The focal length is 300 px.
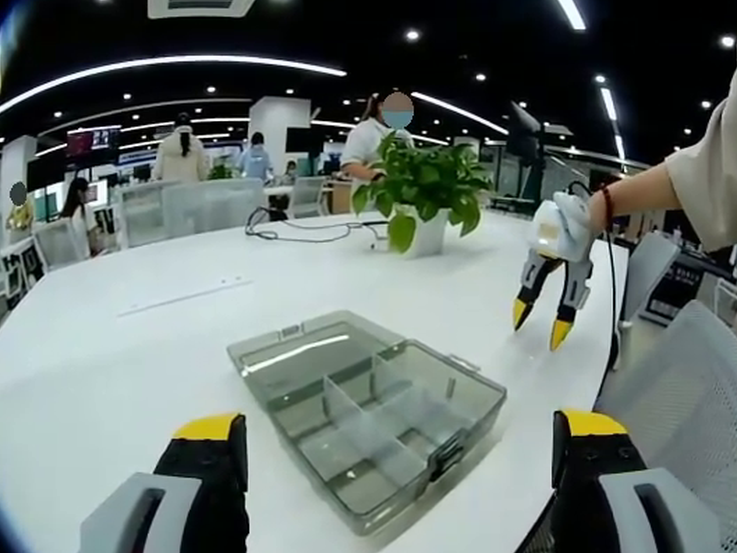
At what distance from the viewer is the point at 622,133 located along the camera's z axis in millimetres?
3349

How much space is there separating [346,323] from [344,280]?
0.219 m

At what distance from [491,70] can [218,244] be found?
468.4 centimetres

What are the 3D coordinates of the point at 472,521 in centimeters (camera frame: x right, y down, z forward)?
(6.7, 17.0, 14.1)

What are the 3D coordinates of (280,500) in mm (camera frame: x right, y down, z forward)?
(-68, 158, 158)

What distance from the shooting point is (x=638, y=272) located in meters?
0.928

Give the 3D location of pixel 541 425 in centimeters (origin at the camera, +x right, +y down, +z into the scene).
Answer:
(16.4, 14.4, 22.0)

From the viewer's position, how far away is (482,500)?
15.7 cm

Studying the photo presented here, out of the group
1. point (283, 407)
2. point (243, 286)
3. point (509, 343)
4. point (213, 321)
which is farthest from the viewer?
point (243, 286)

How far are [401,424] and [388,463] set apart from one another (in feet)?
0.151

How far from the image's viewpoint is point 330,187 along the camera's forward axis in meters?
4.281

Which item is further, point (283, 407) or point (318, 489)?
point (283, 407)

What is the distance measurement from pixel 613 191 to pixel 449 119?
5.863m

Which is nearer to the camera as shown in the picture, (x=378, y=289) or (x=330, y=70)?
(x=378, y=289)

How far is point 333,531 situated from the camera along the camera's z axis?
0.139 m

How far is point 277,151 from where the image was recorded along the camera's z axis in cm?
484.0

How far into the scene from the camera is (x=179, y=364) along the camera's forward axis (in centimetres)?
29.4

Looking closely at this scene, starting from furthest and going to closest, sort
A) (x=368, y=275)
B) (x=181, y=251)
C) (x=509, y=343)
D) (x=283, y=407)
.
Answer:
(x=181, y=251)
(x=368, y=275)
(x=509, y=343)
(x=283, y=407)

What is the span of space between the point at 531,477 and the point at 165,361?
16.17 inches

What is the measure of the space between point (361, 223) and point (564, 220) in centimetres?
94.0

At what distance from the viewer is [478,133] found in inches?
202.21

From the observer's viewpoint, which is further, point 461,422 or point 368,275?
point 368,275

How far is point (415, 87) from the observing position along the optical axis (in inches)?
175.76
